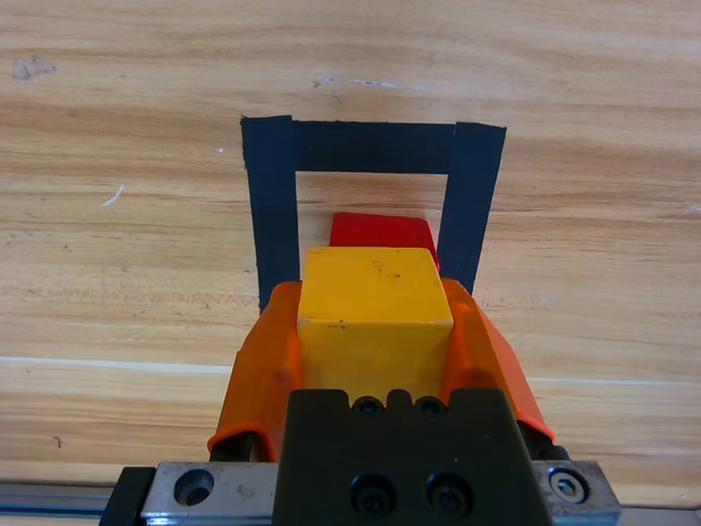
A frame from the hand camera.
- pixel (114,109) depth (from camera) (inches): 6.5
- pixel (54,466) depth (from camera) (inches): 11.1
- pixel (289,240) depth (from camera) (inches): 7.6
